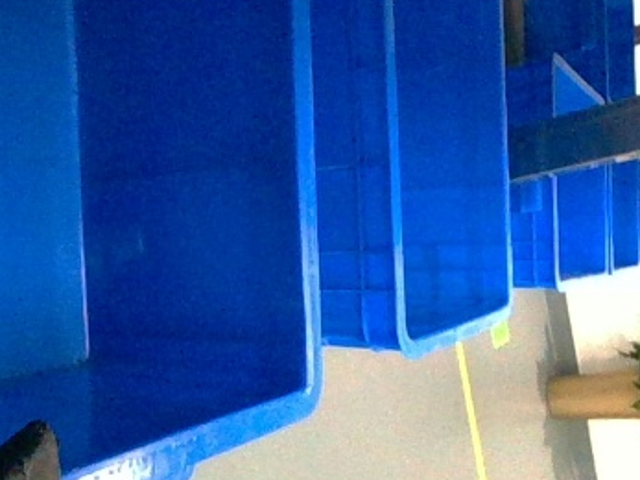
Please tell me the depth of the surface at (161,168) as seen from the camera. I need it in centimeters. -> 44.6 cm
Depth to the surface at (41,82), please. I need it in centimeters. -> 45.4 cm
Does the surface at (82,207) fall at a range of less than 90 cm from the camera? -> yep
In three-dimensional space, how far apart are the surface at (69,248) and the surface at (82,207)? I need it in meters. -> 0.029 m
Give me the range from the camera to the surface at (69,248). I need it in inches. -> 18.2 in
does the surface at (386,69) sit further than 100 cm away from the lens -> nope
